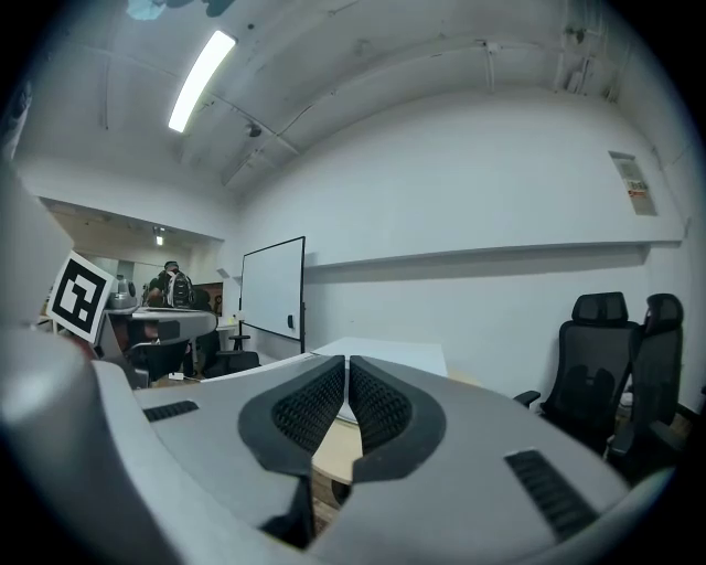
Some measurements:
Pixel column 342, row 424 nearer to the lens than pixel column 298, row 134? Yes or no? Yes.
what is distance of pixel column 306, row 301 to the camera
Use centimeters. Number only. 169
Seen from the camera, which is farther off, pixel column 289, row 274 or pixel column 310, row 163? pixel column 310, row 163
